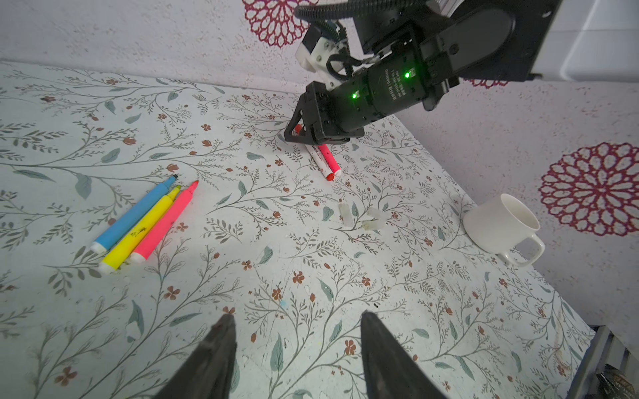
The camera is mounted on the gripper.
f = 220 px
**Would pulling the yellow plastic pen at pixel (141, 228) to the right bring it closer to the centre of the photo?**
yes

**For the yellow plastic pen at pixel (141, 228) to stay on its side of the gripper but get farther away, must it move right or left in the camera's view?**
left

